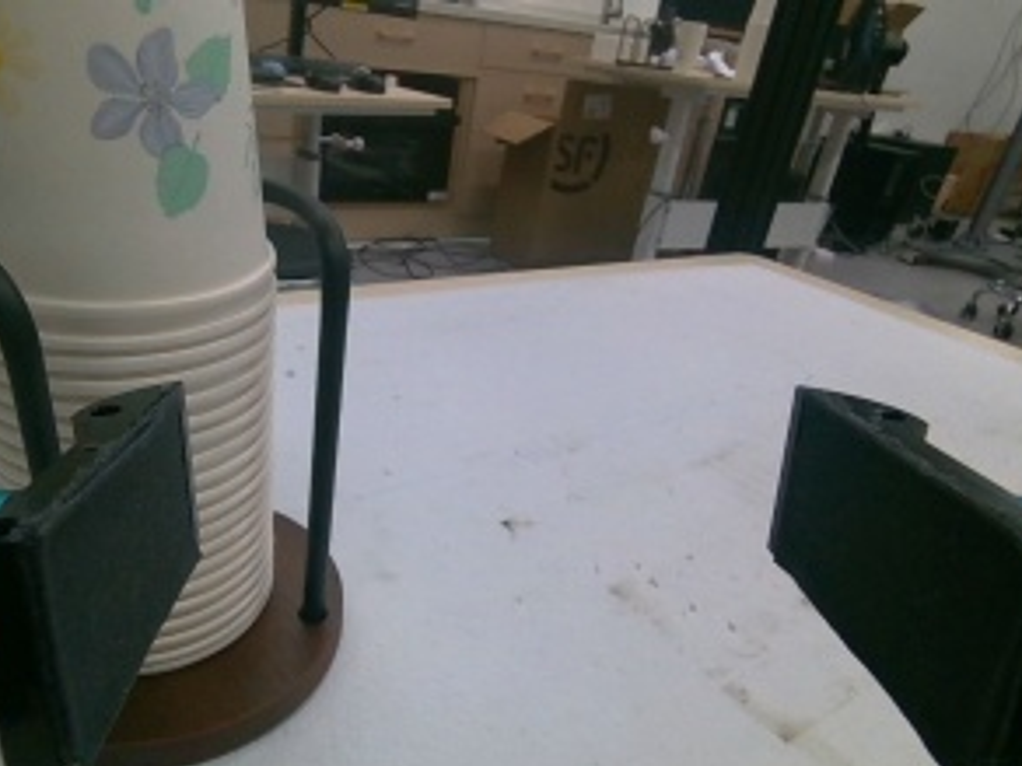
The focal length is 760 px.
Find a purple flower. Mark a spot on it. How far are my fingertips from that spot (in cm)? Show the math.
Where the fingertips would meet: at (481, 469), depth ~ 11.4 cm
Purple flower: at (145, 92), depth ~ 13.9 cm
Ahead = object depth - fingertip depth = 13.9 - 11.4 = 2.5 cm
Right of the fingertips ~ -5.9 cm
Down from the fingertips ~ -6.8 cm
Distance = sqrt(ahead**2 + right**2 + down**2) = sqrt(2.5**2 + (-5.9)**2 + (-6.8)**2) = 9.3 cm
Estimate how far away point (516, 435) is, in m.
0.370
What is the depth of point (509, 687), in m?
0.230
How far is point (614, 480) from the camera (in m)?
0.341
